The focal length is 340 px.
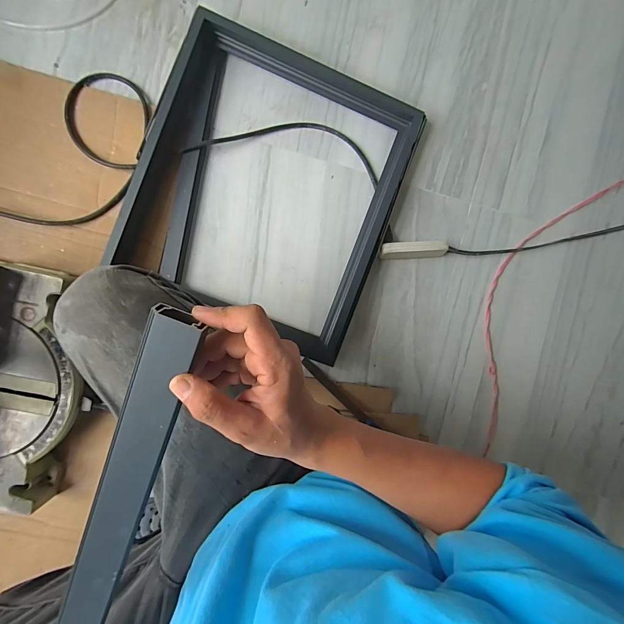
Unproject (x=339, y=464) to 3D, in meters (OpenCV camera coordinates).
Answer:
(0.022, 0.123, 0.275)

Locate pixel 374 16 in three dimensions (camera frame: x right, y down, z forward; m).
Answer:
(0.137, -0.644, 0.746)

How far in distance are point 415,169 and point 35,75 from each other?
80.3 centimetres

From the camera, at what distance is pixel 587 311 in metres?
0.82

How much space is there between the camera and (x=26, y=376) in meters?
0.64

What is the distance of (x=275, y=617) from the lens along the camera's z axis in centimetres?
22.4

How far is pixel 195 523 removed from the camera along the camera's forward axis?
37.8 cm

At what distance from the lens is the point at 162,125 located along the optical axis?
64.7cm

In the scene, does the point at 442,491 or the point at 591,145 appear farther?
the point at 591,145

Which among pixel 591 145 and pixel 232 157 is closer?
pixel 232 157

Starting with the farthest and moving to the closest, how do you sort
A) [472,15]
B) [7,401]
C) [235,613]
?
[472,15] → [7,401] → [235,613]

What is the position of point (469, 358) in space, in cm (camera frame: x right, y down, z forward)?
(36.4, 10.7, 79.2)

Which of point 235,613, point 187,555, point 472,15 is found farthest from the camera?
point 472,15

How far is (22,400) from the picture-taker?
64.6cm

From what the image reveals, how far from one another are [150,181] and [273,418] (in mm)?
605

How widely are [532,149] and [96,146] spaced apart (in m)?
0.96

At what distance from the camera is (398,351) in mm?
783

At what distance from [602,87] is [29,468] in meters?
1.49

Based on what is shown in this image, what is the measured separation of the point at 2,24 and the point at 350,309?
89.2cm

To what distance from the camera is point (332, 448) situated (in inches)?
10.77

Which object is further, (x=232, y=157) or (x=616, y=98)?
(x=616, y=98)

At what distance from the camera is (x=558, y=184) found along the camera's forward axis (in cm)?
80.5

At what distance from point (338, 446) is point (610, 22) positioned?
1.18m
